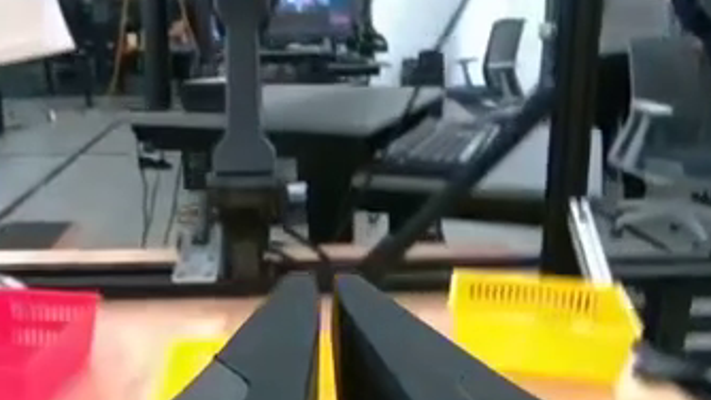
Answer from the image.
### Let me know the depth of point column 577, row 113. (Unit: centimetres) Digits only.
78.7

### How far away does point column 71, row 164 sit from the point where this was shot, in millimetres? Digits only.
5043

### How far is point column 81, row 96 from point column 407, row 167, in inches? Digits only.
218.0

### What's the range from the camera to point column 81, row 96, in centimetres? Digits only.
592.8

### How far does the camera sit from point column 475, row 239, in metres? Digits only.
1.094

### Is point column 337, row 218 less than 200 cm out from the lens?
yes

